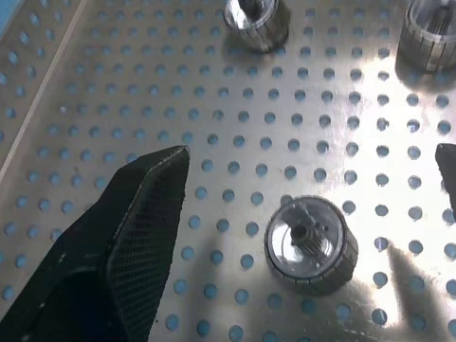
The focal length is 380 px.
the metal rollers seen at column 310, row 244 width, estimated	37mm
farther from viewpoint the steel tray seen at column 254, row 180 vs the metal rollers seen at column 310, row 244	the steel tray
